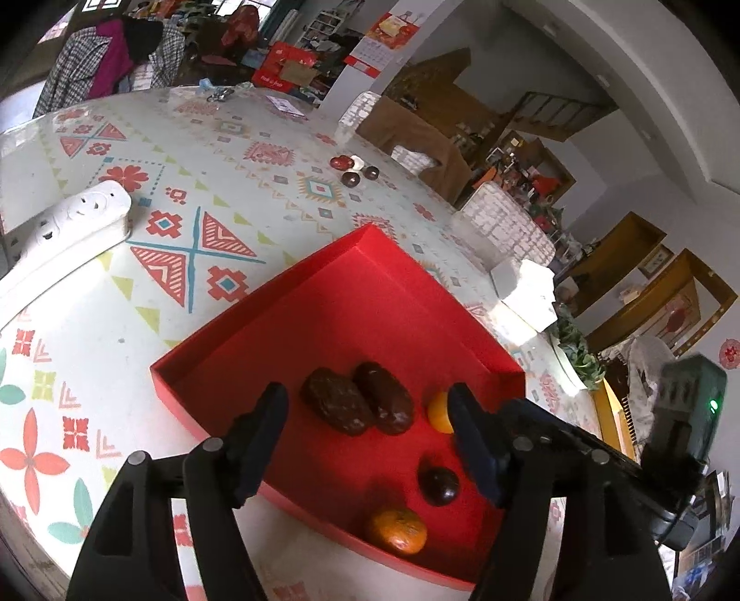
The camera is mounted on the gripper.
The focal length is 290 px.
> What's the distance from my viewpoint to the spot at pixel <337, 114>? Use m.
2.113 m
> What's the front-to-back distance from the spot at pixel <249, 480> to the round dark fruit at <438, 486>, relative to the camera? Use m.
0.083 m
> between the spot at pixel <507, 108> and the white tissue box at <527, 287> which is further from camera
the spot at pixel <507, 108>
